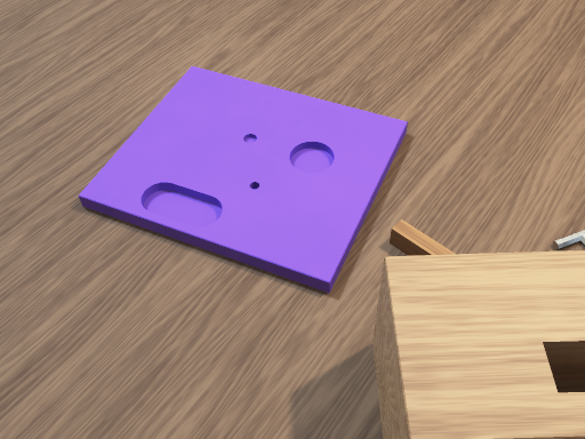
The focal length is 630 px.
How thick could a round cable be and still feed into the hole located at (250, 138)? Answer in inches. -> 0.3
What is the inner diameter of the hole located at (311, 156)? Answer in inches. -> 1.1
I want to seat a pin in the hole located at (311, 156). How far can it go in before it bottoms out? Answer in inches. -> 0.2
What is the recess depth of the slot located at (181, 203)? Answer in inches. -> 0.3
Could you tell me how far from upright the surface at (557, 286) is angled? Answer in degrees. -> 90
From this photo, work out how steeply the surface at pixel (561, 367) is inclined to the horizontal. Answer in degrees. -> 90
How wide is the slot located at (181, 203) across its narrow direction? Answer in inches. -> 1.0
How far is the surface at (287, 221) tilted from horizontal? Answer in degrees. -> 0
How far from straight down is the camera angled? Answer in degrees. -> 40
